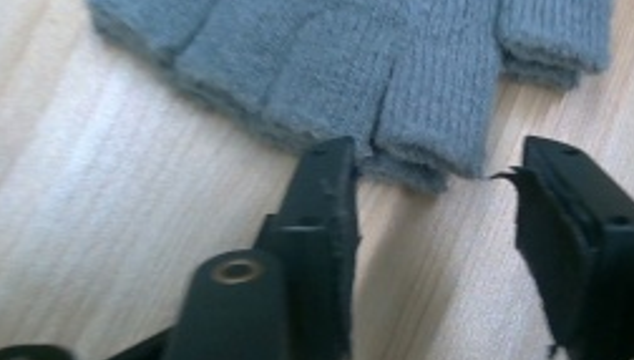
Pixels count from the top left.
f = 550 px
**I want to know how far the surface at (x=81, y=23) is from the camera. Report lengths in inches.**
about 5.6 inches

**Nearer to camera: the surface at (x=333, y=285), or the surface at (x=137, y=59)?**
the surface at (x=333, y=285)

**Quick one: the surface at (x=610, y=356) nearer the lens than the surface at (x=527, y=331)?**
yes

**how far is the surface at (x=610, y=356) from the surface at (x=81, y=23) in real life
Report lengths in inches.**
about 5.4 inches

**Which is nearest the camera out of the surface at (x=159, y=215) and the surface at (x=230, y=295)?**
the surface at (x=230, y=295)

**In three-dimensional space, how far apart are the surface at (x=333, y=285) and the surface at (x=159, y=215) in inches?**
about 2.5 inches

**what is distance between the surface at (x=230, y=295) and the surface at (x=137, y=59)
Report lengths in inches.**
about 3.5 inches

